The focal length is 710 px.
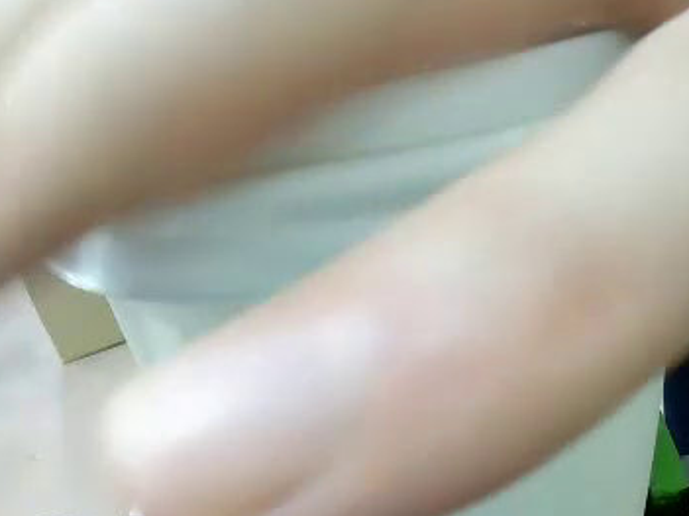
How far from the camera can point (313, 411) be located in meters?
0.049

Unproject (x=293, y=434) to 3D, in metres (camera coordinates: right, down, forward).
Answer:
(-0.004, 0.012, 0.050)

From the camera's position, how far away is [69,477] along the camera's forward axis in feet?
1.173

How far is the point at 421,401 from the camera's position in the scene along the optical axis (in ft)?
0.158

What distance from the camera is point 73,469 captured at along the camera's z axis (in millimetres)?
363

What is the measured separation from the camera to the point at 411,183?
0.202ft

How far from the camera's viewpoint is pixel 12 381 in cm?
47.6

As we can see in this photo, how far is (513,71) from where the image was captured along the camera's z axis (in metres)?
0.060

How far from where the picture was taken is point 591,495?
8.4cm

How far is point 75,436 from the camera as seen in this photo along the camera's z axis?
15.54 inches
